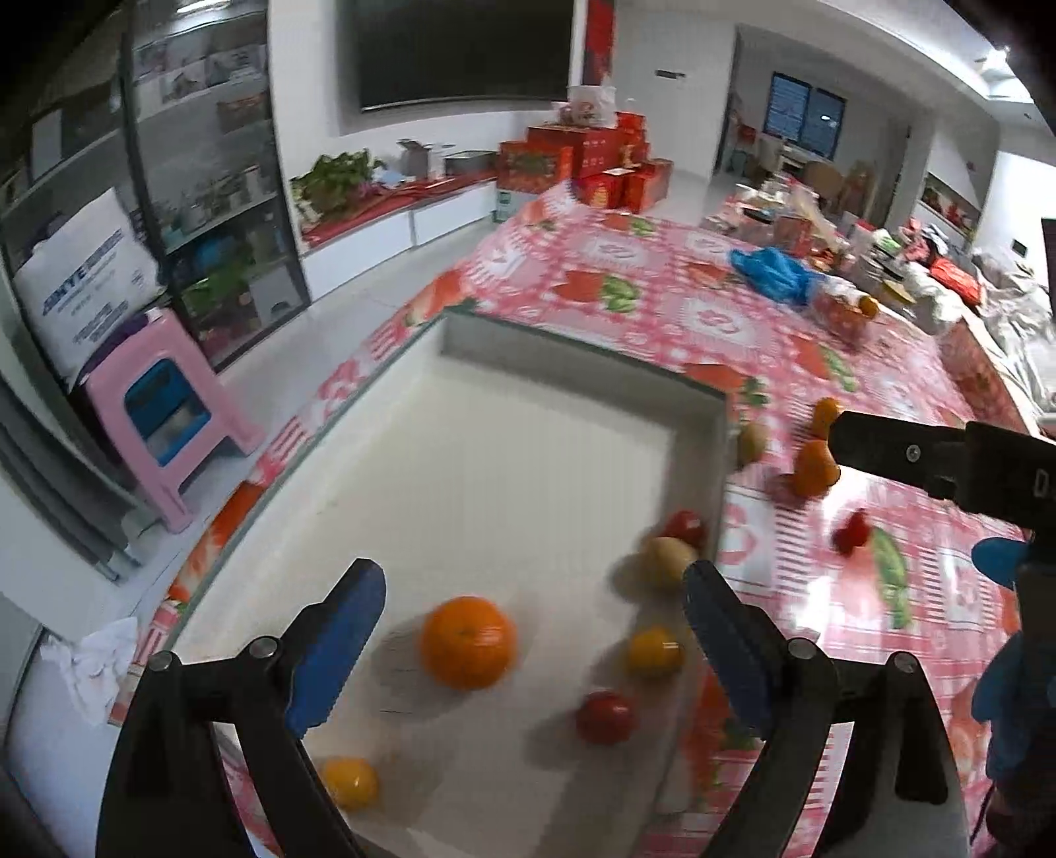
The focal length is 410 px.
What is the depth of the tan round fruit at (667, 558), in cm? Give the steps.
Actual size ≈ 2.5 cm
Edge pixels: (652, 583), (680, 539)
Size in pixels = √((680 - 652)² + (583 - 539)²) = 52 px
Depth = focal length × actual size / size in pixels = 410 × 2.5 / 52 = 19.7 cm
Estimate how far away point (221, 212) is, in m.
0.816
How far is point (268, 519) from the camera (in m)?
0.177
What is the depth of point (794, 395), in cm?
30.3
